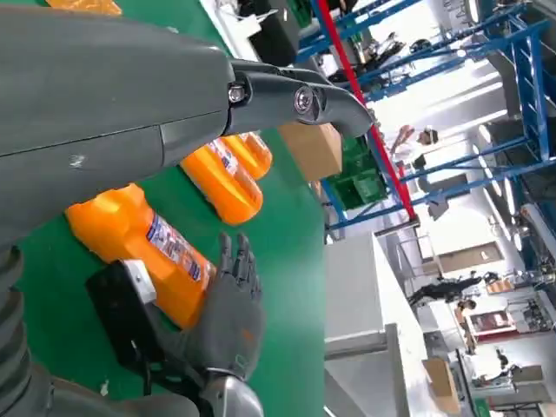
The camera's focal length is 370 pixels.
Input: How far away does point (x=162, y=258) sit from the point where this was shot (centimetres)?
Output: 39 cm
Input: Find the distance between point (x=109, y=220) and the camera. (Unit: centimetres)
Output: 35 cm
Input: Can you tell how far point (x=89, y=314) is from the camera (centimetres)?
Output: 36 cm
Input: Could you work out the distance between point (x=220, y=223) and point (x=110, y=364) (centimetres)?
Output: 29 cm
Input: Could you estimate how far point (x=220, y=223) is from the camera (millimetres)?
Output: 613 mm
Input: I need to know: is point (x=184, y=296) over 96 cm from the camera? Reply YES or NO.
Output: NO
